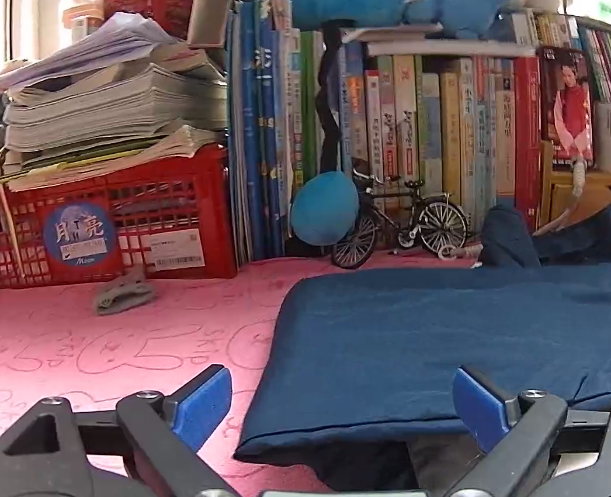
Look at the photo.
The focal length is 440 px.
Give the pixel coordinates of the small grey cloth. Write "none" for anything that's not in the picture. <125, 296>
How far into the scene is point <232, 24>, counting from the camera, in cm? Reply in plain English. Estimated at 39.9 cm.
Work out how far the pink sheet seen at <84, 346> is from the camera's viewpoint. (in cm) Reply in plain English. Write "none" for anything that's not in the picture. Roughly 33.1 cm from the viewpoint.
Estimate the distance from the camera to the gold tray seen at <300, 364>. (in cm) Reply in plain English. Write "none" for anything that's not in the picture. none
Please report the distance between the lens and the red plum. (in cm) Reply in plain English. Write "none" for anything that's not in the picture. none
